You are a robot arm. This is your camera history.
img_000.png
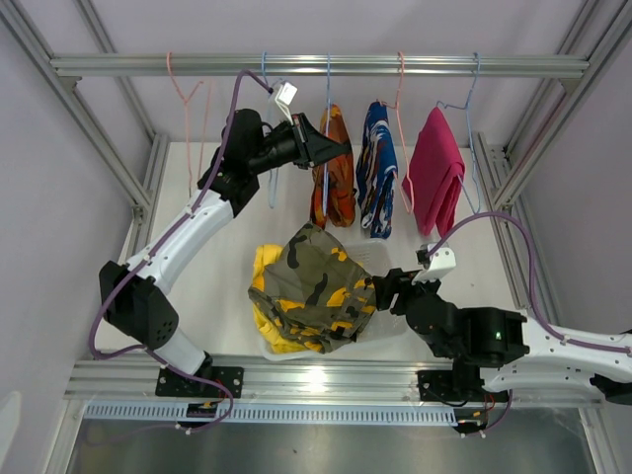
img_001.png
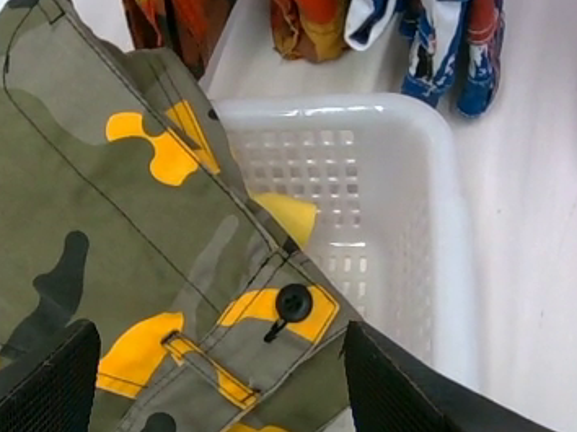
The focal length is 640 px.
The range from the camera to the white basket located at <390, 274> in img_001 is 381 millimetres.
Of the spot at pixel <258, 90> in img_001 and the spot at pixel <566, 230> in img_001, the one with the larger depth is the spot at pixel <258, 90> in img_001.
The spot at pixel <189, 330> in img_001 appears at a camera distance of 312 millimetres.
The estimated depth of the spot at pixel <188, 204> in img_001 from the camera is 307 millimetres.
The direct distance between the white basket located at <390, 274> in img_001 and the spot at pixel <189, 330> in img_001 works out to 130 millimetres.
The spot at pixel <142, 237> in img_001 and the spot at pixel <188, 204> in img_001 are 28 millimetres apart.
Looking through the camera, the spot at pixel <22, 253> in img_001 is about 307 millimetres away.
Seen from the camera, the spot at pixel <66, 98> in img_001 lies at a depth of 291 millimetres.
